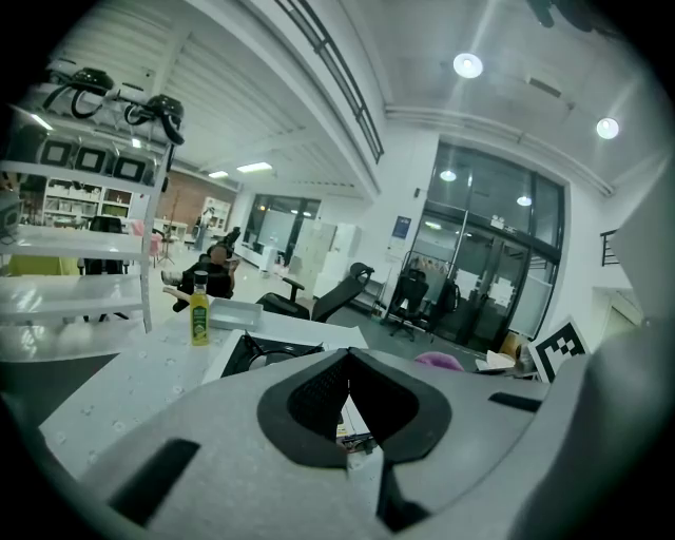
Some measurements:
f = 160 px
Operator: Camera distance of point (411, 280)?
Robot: Approximately 240.8 centimetres.
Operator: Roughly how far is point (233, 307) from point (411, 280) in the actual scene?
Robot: Approximately 238.7 centimetres.
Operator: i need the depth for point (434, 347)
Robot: Approximately 246.0 centimetres.
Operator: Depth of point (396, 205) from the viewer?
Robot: Approximately 314.5 centimetres.
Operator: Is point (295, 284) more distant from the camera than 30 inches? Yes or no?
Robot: Yes.
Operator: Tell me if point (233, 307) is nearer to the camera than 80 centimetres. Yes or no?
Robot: Yes.
